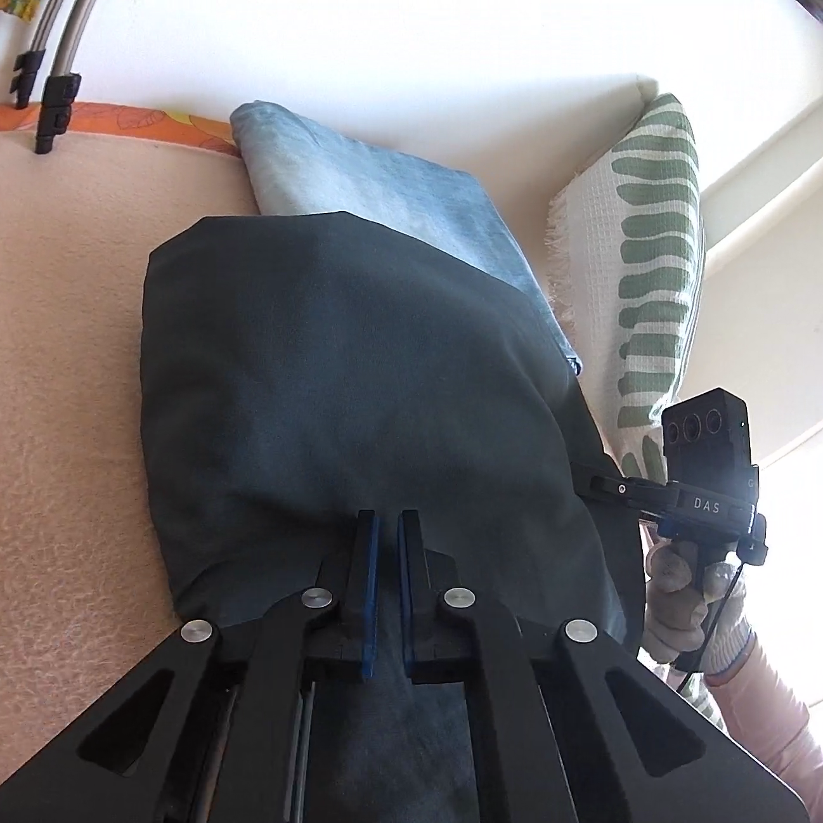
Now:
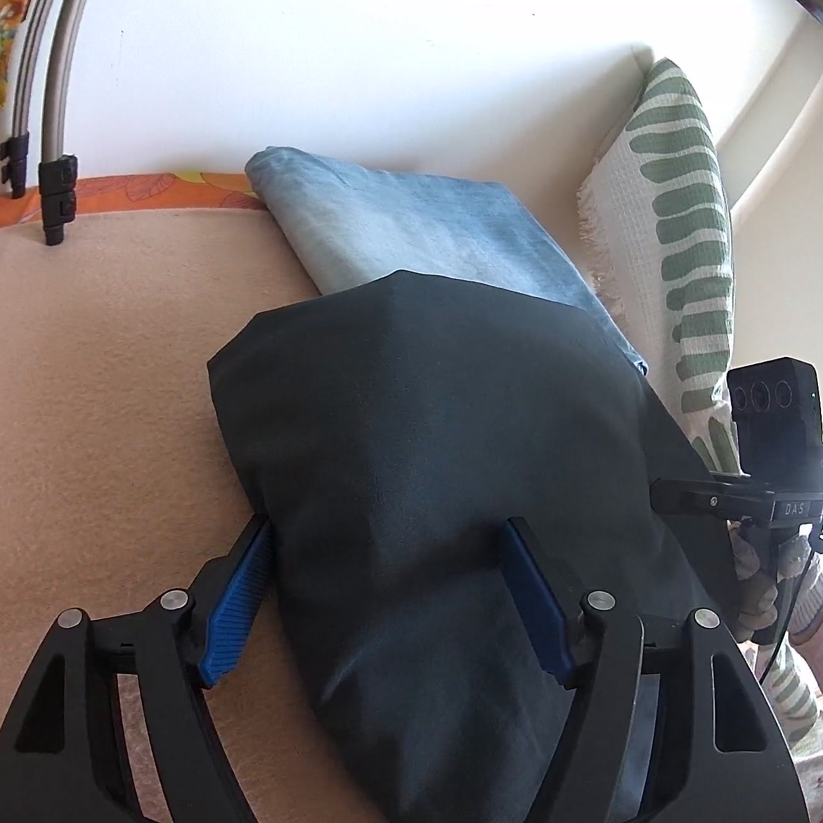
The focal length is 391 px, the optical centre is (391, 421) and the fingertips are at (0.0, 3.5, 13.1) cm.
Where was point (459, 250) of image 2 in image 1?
[411, 221]
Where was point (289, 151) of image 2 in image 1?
[273, 106]
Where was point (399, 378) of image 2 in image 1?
[311, 302]
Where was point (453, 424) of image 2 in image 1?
[355, 355]
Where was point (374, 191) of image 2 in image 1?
[343, 155]
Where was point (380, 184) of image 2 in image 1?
[352, 152]
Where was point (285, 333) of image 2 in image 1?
[221, 241]
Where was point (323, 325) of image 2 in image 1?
[257, 241]
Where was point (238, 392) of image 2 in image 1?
[167, 288]
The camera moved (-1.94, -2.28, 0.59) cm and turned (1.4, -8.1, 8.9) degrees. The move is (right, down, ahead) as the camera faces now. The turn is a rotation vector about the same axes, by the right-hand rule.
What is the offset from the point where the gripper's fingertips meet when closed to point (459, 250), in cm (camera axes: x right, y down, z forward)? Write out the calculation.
Match in image 1: (411, 221)
Lens distortion: too large to triangulate
Estimated depth: about 26.1 cm
Right of the camera: about 4.9 cm
Down from the camera: about -12.4 cm
From the fingertips = (right, down, depth) - fingertips = (4.9, -12.4, 26.1) - (0.0, 3.5, 13.1) = (4.9, -15.9, 13.0) cm
Would the fingertips close on that exact spot? no
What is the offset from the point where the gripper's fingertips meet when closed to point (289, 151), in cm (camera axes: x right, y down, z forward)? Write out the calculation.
Match in image 1: (273, 106)
Lens distortion: too large to triangulate
Estimated depth: about 23.2 cm
Right of the camera: about -7.6 cm
Down from the camera: about -20.1 cm
From the fingertips = (right, down, depth) - fingertips = (-7.6, -20.1, 23.2) - (0.0, 3.5, 13.1) = (-7.6, -23.6, 10.1) cm
Would the fingertips close on that exact spot? no
